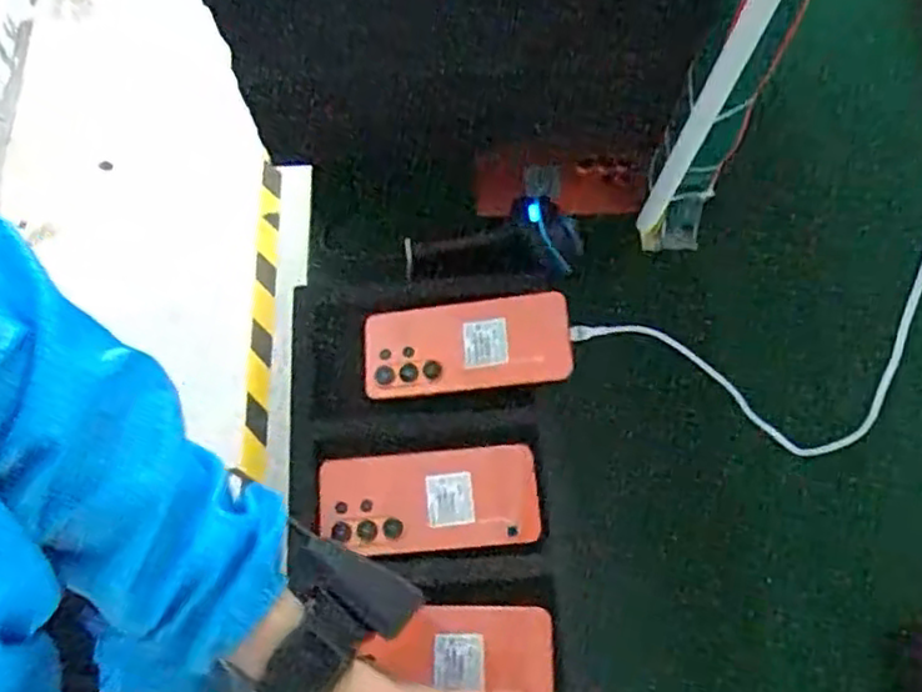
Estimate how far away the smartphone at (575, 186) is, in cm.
87.8
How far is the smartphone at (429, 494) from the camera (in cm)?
62.8
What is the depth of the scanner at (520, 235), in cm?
74.5
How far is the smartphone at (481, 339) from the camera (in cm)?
66.8
